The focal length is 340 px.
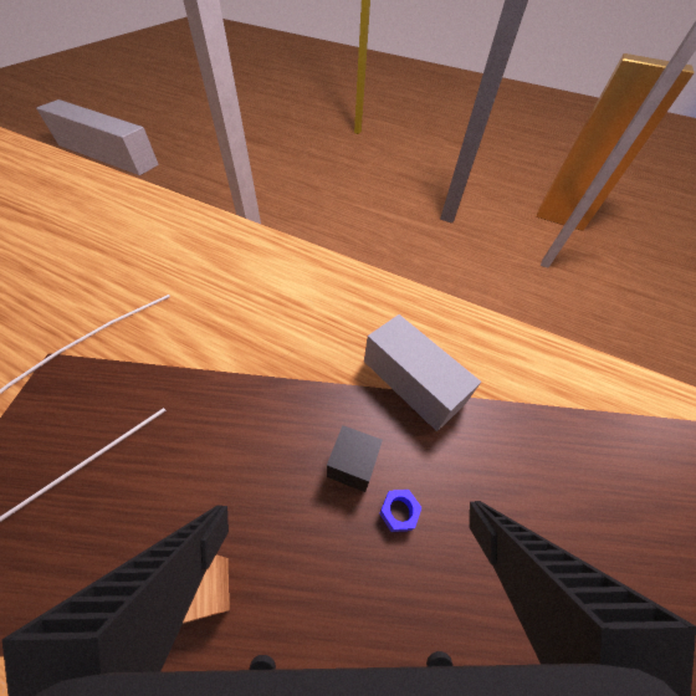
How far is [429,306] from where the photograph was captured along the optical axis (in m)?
0.383

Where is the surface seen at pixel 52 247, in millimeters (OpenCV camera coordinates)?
(-357, -121, 412)

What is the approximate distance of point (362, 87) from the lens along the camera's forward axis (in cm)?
235.7

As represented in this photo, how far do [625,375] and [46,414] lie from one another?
0.537m

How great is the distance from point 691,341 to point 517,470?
1894 millimetres

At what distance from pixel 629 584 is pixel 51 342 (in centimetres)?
52.4

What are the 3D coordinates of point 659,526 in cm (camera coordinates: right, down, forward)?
(23.8, 13.6, 26.0)

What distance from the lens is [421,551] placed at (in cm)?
24.4

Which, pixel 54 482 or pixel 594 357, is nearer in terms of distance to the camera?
pixel 54 482

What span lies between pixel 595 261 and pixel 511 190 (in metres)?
0.730

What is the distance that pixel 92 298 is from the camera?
1.207 ft

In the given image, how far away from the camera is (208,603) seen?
198 millimetres

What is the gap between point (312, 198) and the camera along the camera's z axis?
2.069m

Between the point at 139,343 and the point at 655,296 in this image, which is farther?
the point at 655,296

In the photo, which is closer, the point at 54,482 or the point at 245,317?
the point at 54,482

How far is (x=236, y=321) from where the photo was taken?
35.9cm

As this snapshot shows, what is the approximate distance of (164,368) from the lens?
32.2 cm
